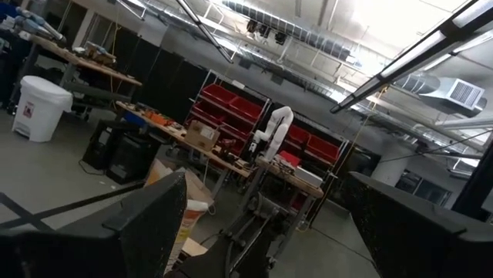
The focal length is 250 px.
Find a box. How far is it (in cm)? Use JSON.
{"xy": [202, 135], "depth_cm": 291.4}
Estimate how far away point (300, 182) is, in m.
2.527
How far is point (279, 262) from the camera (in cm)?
289.9
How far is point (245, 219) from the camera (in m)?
0.399
